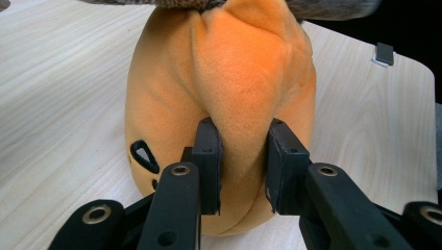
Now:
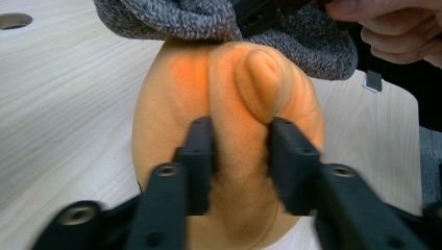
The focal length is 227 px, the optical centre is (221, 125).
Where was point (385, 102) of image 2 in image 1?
[396, 77]
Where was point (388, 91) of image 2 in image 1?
[400, 65]
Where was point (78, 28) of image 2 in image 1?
[60, 11]
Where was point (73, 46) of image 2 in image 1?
[54, 30]
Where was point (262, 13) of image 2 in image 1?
moved
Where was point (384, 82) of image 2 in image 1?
[396, 55]
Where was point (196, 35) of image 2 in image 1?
moved
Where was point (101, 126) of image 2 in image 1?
[83, 116]
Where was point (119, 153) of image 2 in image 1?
[101, 145]
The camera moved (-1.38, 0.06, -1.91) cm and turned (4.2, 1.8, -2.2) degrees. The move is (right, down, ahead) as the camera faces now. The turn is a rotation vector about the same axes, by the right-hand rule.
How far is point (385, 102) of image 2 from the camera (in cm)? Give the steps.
Same point in image 1: (396, 77)
Lens distortion: small
Without the rotation = (396, 77) rotated by (-4.2, -1.8, 2.2) degrees = (384, 101)
Shift in x = 384 - 385 = -1 px, too small to triangulate
Estimated depth ~ 29.8 cm
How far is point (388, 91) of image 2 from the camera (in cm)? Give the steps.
Same point in image 1: (400, 65)
Lens distortion: small
Without the rotation = (400, 65) rotated by (-4.2, -1.8, 2.2) degrees = (388, 90)
Shift in y = 90 - 91 = -1 px, too small to triangulate
Estimated depth ~ 31.9 cm
